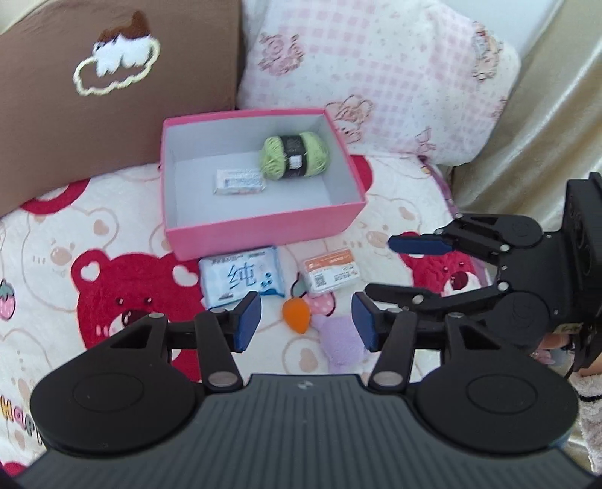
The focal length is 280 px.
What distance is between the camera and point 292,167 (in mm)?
486

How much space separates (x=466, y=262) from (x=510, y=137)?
466 millimetres

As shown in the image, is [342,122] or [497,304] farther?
[342,122]

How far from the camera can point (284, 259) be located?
46.6 cm

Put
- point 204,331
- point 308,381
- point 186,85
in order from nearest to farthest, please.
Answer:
1. point 308,381
2. point 204,331
3. point 186,85

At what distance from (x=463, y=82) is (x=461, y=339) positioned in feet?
2.020

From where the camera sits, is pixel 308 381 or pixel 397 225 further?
pixel 397 225

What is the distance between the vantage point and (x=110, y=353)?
0.201 feet

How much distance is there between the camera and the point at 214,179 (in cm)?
49.9

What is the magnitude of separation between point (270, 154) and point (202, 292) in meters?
0.253

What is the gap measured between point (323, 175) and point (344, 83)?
186 mm

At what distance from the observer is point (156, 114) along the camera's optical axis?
396 mm

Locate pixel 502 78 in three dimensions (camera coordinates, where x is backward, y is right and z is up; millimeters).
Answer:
(-469, 475, 366)

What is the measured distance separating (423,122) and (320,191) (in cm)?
29.2

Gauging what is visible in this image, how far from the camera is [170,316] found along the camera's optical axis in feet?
1.236

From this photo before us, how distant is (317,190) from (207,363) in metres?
0.489

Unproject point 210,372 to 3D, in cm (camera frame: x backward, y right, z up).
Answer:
(-6.4, -2.4, -3.6)

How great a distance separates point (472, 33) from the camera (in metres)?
0.384

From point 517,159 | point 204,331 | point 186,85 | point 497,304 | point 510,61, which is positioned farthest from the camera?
point 517,159

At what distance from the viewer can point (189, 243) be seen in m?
0.369

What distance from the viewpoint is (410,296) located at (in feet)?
0.619

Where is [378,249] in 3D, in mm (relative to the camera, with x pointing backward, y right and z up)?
(-510, 140, -32)

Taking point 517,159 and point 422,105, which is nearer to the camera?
point 422,105
